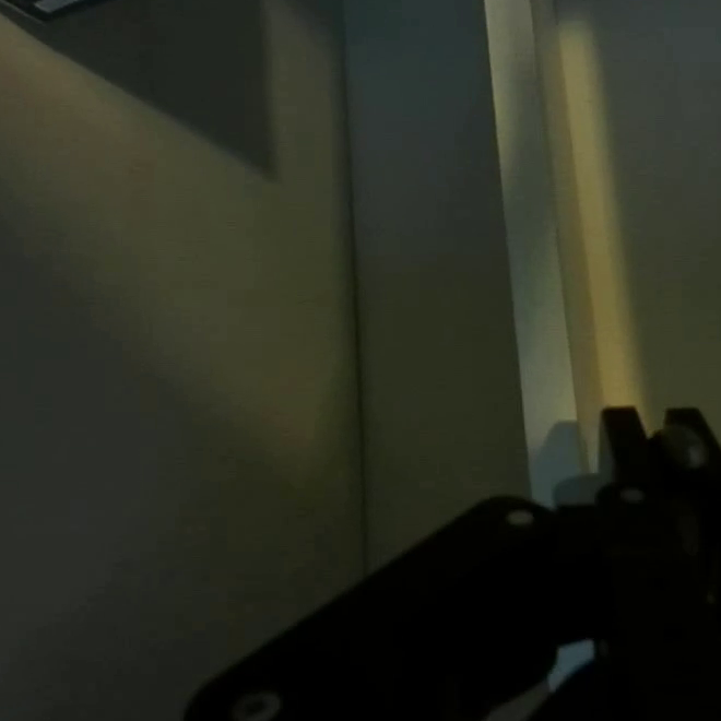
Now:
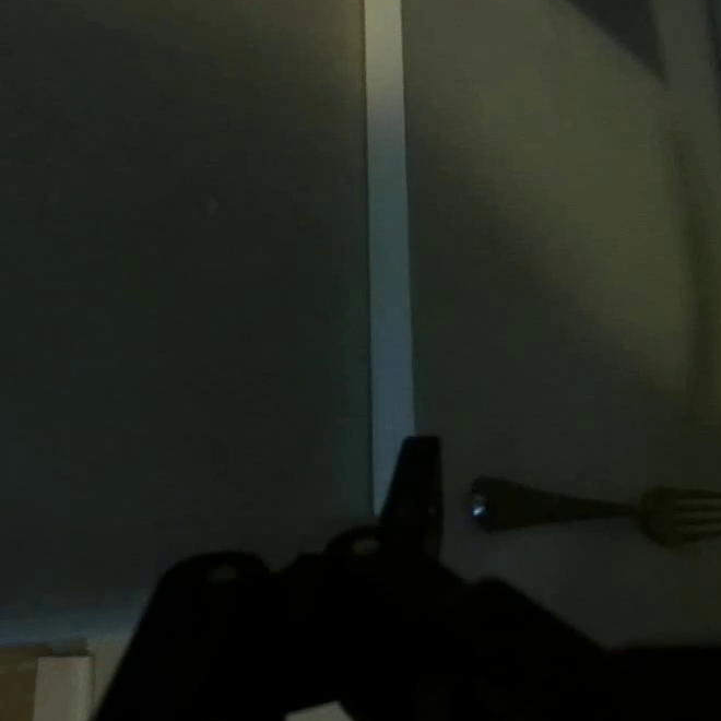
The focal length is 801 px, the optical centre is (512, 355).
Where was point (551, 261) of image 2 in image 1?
[97, 349]
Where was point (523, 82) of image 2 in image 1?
[87, 185]
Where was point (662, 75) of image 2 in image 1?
[269, 168]
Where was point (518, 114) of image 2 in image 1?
[75, 215]
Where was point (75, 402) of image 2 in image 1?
out of view
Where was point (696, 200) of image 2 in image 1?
[294, 280]
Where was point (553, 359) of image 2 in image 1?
[85, 439]
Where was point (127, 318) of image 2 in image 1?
out of view
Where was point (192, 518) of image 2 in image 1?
out of view
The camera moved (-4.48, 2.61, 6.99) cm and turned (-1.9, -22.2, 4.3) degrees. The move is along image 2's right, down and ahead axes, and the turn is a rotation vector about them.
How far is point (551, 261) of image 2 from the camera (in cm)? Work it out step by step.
In image 1: (97, 349)
Lens distortion: small
With the camera's turn undone = (97, 349) rotated by (1.9, 22.2, -4.3) degrees = (439, 341)
Disparity in x = 439 - 551 = -112 px
Pixels from centre = 439 - 512 = -73 px
Depth = (focal length * move right - pixels from centre * move ahead) / disparity = (801 * (-4.48) - (-73) * 6.99) / (-112) = (-3588.48 - (-510.27)) / (-112) = -3078.21 / (-112) = 27.5 cm
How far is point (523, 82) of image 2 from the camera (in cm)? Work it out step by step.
In image 1: (87, 185)
Lens distortion: small
With the camera's turn undone = (87, 185) rotated by (1.9, 22.2, -4.3) degrees = (419, 196)
Disparity in y = 196 - 82 = 114 px
Pixels from centre = 196 - 355 = -159 px
Depth = (focal length * move down - pixels from centre * move ahead) / disparity = (801 * 2.61 - (-159) * 6.99) / 114 = (2090.61 - (-1111.41)) / 114 = 3202.02 / 114 = 28.1 cm
